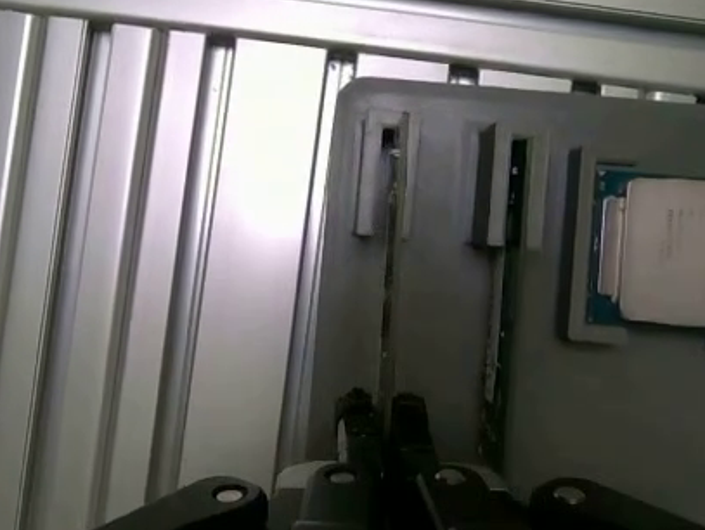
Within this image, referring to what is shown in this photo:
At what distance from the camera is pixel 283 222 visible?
0.216 m

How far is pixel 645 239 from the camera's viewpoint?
0.200 m

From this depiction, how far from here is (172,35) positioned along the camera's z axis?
212 mm

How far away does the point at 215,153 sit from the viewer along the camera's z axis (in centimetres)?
21.6

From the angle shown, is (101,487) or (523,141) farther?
(101,487)

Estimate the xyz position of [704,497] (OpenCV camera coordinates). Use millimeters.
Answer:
(107, 71, 216)

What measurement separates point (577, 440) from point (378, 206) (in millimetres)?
95

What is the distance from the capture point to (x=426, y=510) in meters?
0.104

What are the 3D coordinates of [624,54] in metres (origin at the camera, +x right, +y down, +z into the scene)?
(0.087, -0.068, 0.218)

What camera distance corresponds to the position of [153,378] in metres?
0.216

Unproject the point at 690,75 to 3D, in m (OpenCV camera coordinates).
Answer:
(0.108, -0.061, 0.219)

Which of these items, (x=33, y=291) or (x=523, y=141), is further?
(x=33, y=291)

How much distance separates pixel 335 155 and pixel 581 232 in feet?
0.255

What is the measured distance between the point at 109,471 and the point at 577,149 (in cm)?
17.6

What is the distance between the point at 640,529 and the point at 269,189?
5.84 inches

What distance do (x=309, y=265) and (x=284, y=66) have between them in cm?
6.4

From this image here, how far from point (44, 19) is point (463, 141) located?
140 millimetres

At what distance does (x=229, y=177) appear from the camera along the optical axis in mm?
214

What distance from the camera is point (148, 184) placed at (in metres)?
0.214

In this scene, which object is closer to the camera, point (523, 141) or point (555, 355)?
point (523, 141)

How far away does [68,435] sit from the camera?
0.215m
